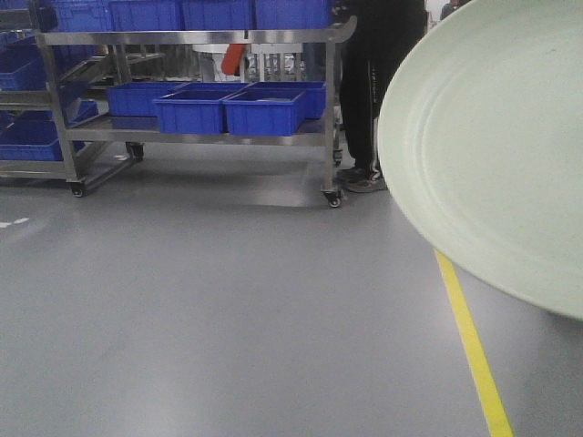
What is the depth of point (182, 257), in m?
1.945
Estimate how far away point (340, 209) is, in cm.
238.1
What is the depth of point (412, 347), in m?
1.383
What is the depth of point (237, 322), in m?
1.527
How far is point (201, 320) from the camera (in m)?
1.553
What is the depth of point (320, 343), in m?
1.424
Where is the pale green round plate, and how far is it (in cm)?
(481, 126), 26.9 cm
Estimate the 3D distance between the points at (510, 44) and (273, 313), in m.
1.370
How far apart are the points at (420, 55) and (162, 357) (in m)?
1.303
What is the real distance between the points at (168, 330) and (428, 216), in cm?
139.5
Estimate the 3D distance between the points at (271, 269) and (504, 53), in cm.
162.4
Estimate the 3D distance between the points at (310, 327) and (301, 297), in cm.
18.2
